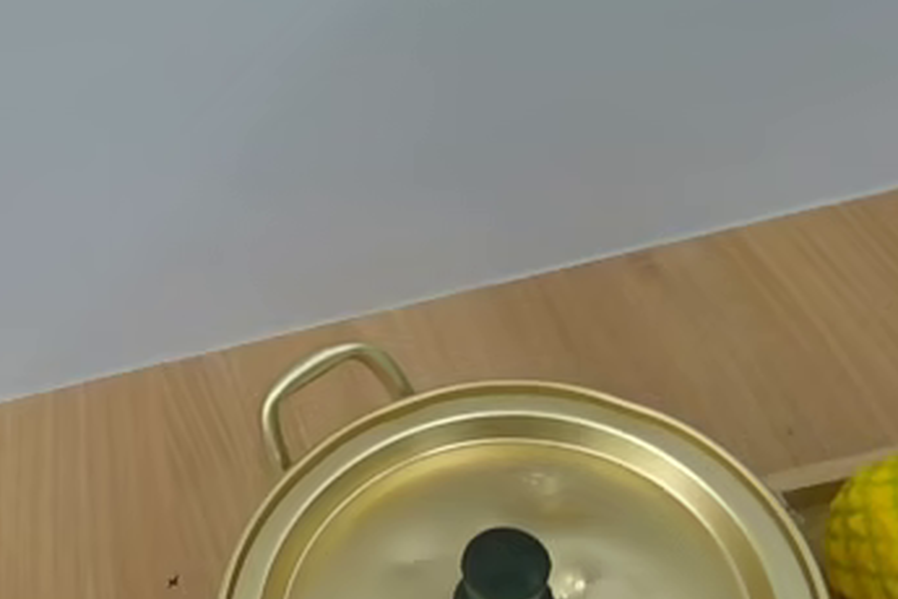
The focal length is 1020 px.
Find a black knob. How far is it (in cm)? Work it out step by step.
Position in the image: (503, 584)
Edge pixels: (456, 588), (550, 588)
Size in pixels = 550 − 456 = 94 px
Physical size ≈ 2.4 cm
Depth = focal length × physical size ÷ size in pixels = 1020 × 2.4 ÷ 94 = 26.0 cm
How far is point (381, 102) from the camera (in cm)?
38.3
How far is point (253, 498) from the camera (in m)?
0.41
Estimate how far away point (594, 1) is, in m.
0.37
